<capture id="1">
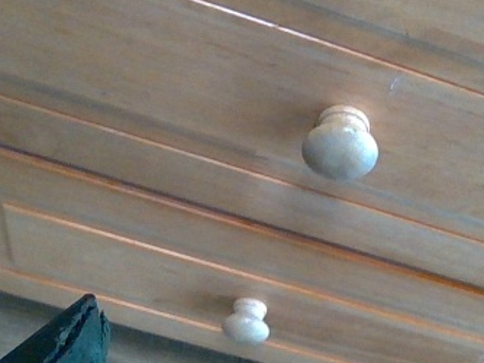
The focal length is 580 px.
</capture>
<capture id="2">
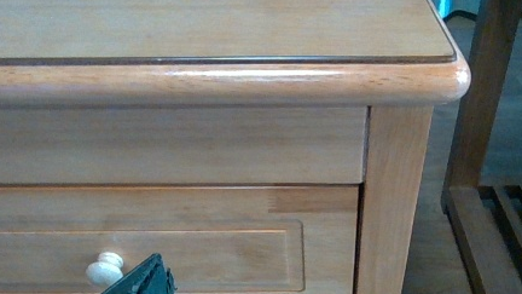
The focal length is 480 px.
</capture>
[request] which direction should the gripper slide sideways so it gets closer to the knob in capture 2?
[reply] left
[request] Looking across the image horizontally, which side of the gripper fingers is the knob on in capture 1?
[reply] right
